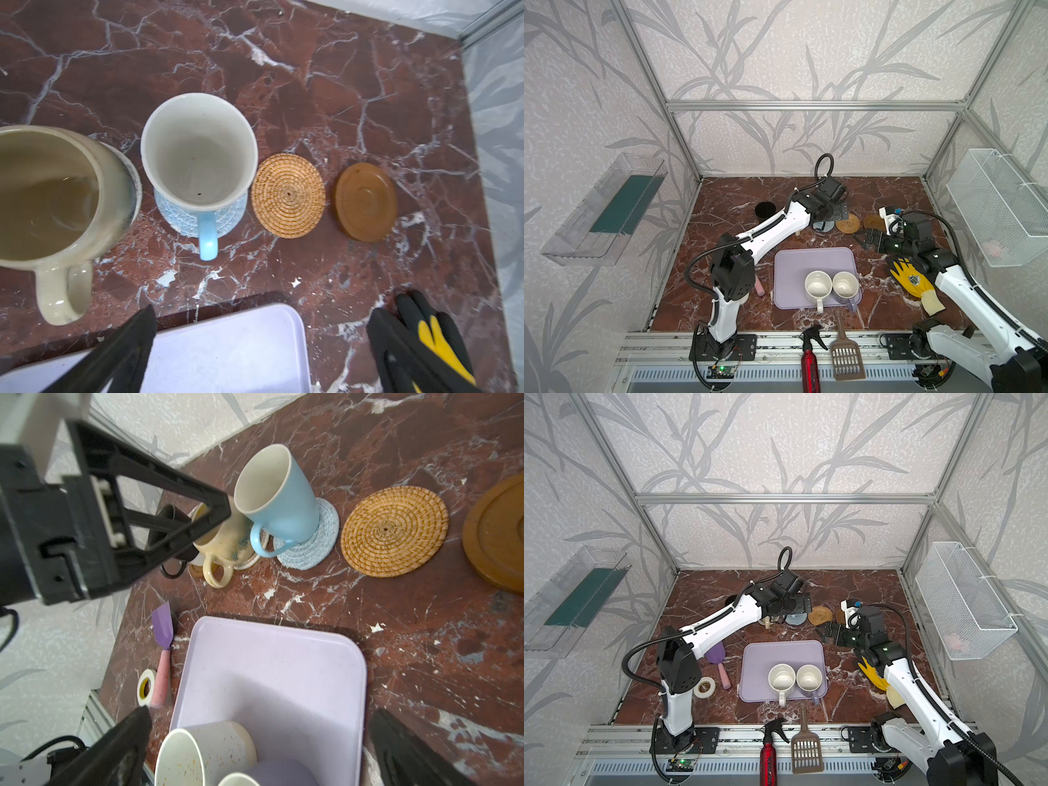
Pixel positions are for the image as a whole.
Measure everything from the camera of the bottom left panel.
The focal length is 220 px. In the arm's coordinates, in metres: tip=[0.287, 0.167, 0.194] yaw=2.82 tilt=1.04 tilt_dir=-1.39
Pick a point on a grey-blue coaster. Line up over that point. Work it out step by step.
Grey-blue coaster: at (321, 542)
Where the gripper would land: (365, 700)
Gap right in the picture ≈ -0.023 m
Gap up in the picture ≈ 0.184 m
Picture right, in the arm's axes = (cos(yaw), sin(yaw)) = (cos(2.82), sin(2.82)) = (-0.949, 0.316)
Picture up, in the arm's axes = (-sin(yaw), cos(yaw)) = (-0.316, -0.949)
Move = gap right × picture right + gap up × picture up = -0.023 × (-0.949, 0.316) + 0.184 × (-0.316, -0.949) = (-0.036, -0.182) m
Goal = tip + move = (0.287, 0.167) + (-0.036, -0.182) = (0.251, -0.015) m
Distance to move = √((-0.036)² + (-0.182)²) = 0.186 m
Lined up already (within 0.02 m)? 0.186 ≥ 0.02, so no
